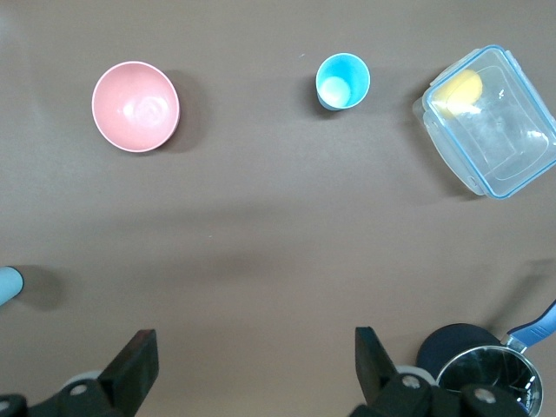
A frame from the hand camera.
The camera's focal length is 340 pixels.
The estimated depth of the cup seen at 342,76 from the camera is 542 mm.
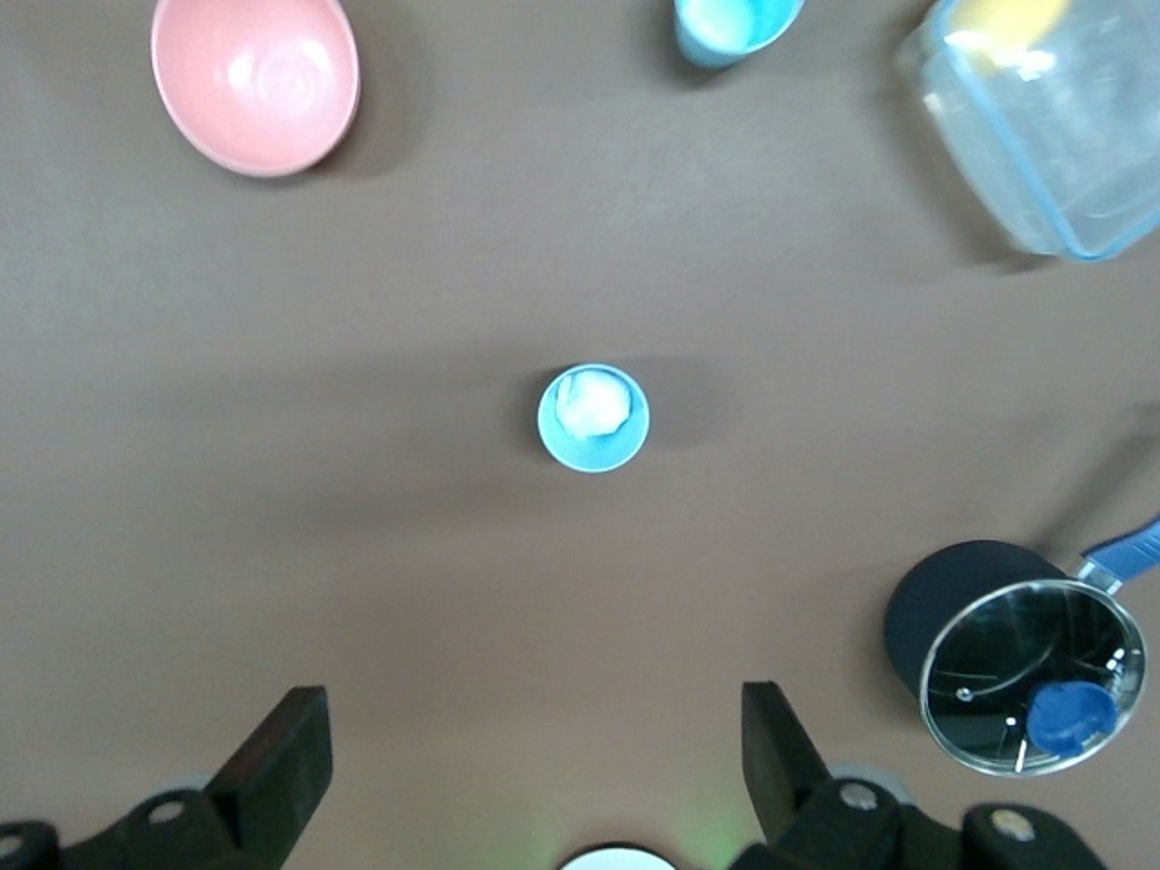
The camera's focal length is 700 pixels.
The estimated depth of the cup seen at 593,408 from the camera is 541 mm.
